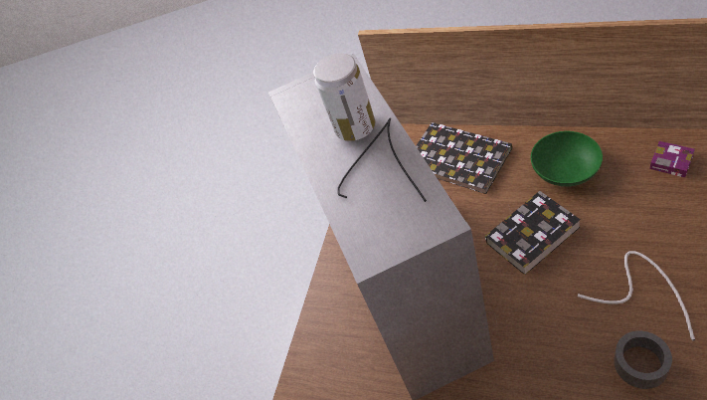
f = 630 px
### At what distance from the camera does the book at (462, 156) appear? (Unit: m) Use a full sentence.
Looking through the camera, the book at (462, 156) is about 1.72 metres away.

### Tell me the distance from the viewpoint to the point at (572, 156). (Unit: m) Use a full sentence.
In camera coordinates, the point at (572, 156) has a depth of 1.65 metres.

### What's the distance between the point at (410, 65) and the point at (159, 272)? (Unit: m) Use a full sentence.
Measured point to point, the point at (410, 65) and the point at (159, 272) are 1.36 metres apart.

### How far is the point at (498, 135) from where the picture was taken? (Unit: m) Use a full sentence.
From the viewpoint of this photo, the point at (498, 135) is 1.76 metres away.

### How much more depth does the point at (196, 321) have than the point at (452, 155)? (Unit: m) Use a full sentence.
The front-to-back separation from the point at (452, 155) back to the point at (196, 321) is 0.64 metres.

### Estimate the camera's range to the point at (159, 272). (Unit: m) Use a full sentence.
From the viewpoint of this photo, the point at (159, 272) is 2.56 metres away.

